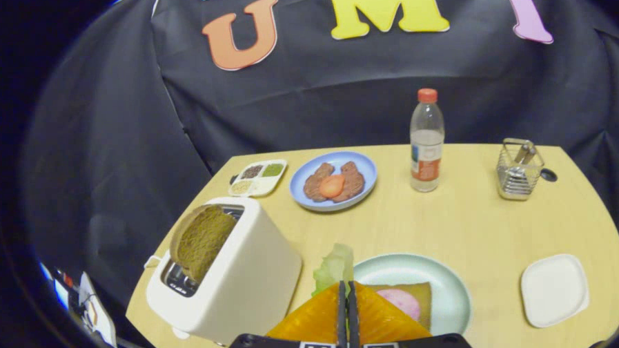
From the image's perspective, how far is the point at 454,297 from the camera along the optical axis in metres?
0.20

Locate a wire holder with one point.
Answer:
(518,172)

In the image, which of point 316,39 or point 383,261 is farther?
point 316,39

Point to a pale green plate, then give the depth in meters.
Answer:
(417,267), 0.265 meters

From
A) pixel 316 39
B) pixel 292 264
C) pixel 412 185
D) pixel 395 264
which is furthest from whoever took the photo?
pixel 316 39

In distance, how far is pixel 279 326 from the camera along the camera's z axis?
0.265ft

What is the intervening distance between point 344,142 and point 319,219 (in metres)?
0.41

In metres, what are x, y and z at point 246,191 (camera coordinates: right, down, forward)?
(-0.169, 0.050, 0.569)

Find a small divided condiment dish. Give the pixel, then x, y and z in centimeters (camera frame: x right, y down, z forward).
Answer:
(257,177), at (-14.6, 1.1, 61.0)

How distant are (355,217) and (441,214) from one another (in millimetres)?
169

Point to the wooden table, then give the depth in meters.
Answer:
(489, 230), 0.281 meters

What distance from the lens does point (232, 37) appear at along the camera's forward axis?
0.62m

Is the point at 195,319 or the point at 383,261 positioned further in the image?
the point at 383,261

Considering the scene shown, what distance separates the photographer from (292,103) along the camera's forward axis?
0.73 meters

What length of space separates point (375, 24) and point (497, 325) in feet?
2.76

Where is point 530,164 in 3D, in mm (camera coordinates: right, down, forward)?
(404, -31, 257)

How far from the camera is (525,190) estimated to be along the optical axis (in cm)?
28.3

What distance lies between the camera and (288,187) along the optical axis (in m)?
0.56

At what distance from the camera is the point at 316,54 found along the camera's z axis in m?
0.61

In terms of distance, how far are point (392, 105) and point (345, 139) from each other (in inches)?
8.48

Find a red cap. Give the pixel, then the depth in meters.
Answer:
(427, 96), 0.304 meters

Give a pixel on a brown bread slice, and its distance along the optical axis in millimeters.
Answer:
(201, 243), 212 millimeters

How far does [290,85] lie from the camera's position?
2.286 feet
